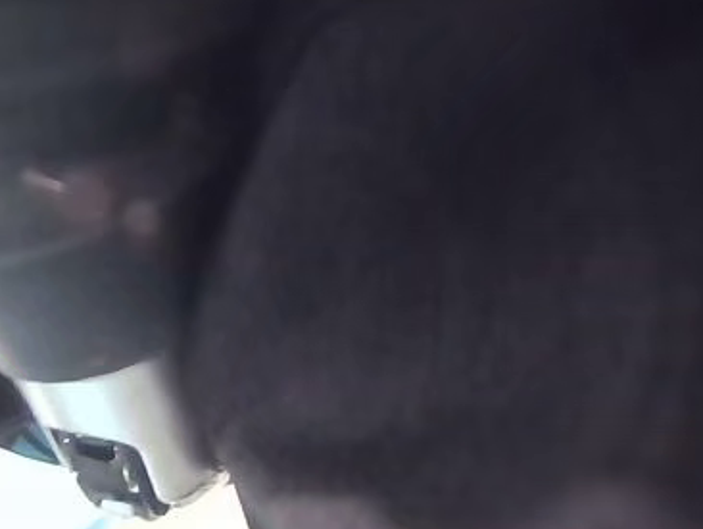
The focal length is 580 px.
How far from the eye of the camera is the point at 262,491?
6.8 cm

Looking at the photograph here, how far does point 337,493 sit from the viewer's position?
0.064 metres

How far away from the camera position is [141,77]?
0.052 metres

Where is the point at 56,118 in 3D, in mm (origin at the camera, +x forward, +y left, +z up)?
(49, 26, 13)

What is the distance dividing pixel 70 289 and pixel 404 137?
0.038 meters

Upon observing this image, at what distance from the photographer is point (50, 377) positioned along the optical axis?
0.212 ft

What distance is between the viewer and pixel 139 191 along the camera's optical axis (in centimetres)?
5.4

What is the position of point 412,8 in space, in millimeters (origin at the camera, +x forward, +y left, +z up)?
(60, -6, 26)

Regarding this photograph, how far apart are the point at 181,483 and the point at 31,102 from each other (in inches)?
2.06

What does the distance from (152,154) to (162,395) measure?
0.030 m

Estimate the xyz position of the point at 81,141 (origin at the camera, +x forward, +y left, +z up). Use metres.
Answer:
(0.051, 0.025, 0.011)

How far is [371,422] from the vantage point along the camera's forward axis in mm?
62

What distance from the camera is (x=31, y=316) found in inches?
2.32

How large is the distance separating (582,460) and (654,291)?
18 mm

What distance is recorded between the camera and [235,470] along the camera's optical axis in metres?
0.068

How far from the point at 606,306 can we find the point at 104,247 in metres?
0.050

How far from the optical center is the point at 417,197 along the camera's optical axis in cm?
6.1

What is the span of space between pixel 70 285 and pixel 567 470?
0.053 metres
